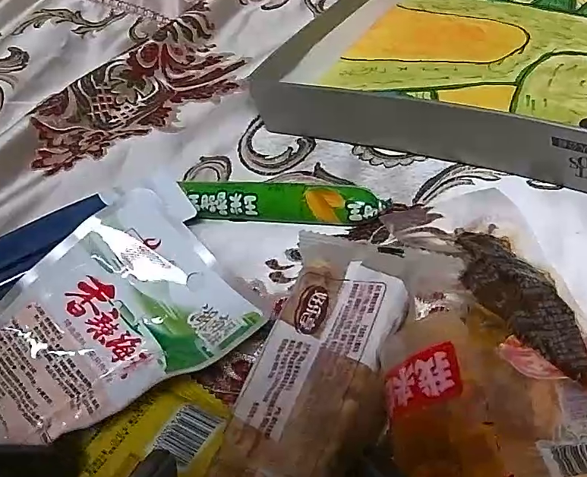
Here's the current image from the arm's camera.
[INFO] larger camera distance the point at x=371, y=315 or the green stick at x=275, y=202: the green stick at x=275, y=202
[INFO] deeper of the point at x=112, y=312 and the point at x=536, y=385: the point at x=112, y=312
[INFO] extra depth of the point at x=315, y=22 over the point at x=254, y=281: 136 mm
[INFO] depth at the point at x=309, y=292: 188 mm
